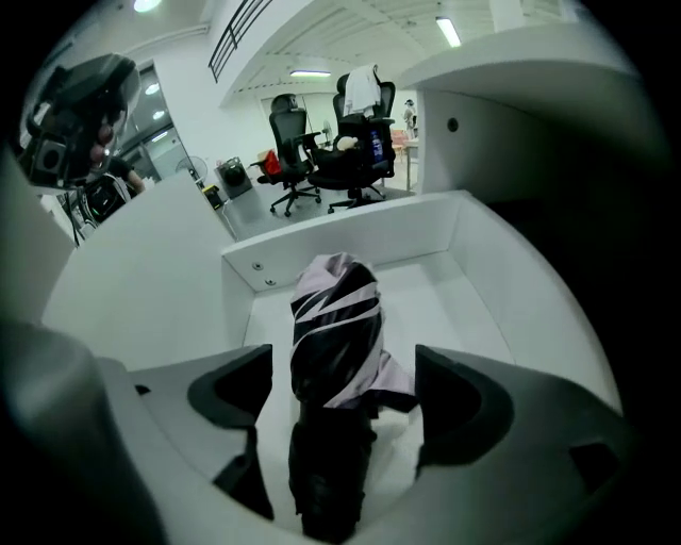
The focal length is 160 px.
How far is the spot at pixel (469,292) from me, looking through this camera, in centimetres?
It's 15.3 cm away.

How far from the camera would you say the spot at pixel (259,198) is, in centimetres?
About 231.4 cm from the camera.

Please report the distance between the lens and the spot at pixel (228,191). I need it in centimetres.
Close to 274.4 cm.

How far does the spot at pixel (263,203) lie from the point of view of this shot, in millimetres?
Roughly 2089 mm.

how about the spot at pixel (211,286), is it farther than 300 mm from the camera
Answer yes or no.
No

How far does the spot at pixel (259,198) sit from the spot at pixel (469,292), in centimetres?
Approximately 286.8 cm.

